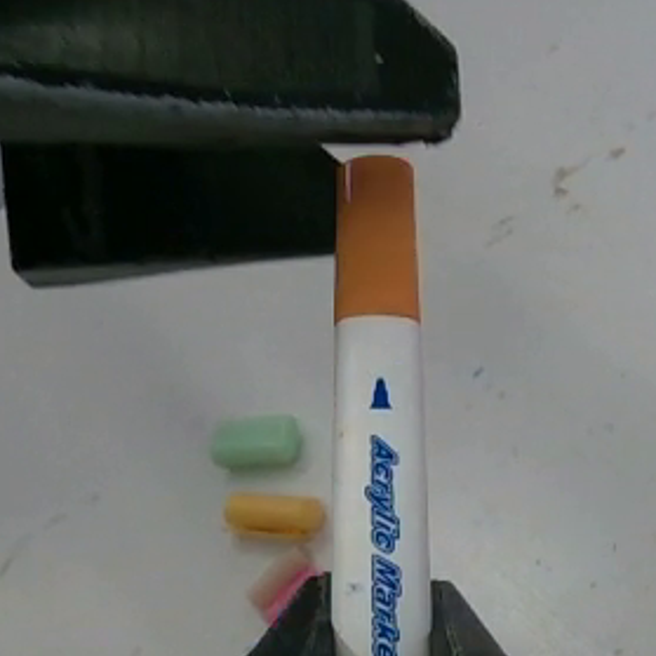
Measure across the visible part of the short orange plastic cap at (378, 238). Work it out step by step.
Actual span ~ 1.1 cm
Edges: (337, 240), (414, 237)
Span in the image = sqrt((414 - 337)**2 + (240 - 237)**2) = 77 px
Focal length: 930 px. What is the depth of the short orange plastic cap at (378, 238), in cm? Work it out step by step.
Depth = focal length * actual span / span in the image = 930 * 1.1 / 77 = 13.3 cm
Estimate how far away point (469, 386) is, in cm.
43.5
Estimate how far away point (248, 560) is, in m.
0.42
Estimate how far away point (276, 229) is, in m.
0.19
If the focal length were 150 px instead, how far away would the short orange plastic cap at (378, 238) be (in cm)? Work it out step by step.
Depth = focal length * actual span / span in the image = 150 * 1.1 / 77 = 2.1 cm
